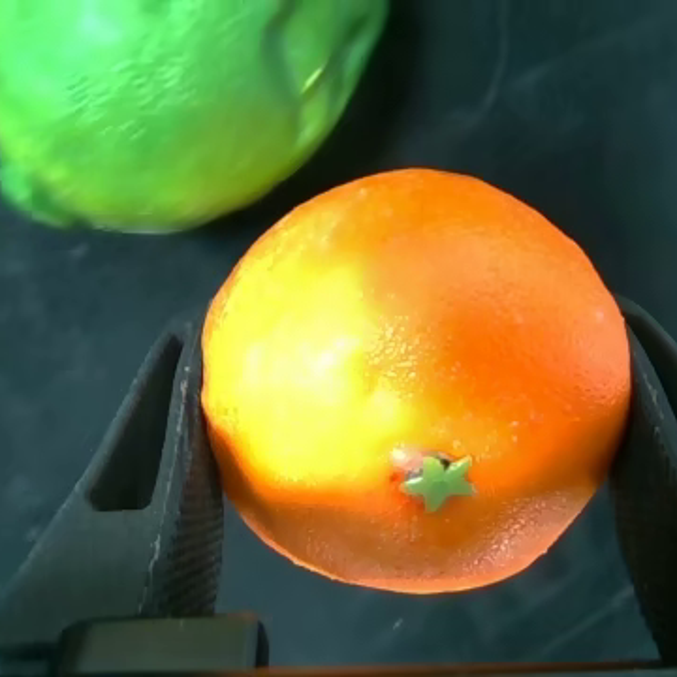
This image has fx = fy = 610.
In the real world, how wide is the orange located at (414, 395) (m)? ~0.064 m
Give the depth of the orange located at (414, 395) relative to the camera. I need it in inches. ~3.0 in
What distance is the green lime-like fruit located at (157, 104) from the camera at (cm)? ~8.7 cm
